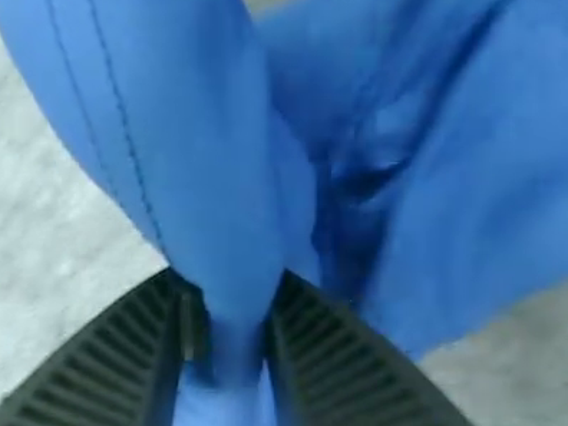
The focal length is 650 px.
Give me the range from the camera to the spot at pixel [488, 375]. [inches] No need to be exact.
Approximately 10 in.
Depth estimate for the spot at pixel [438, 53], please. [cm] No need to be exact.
Approximately 19 cm.
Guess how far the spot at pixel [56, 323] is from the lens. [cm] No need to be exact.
Approximately 25 cm.
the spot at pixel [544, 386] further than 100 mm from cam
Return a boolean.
True
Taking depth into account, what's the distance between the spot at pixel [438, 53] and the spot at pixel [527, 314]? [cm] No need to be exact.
Approximately 11 cm.
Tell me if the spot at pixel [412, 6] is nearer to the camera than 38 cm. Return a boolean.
True
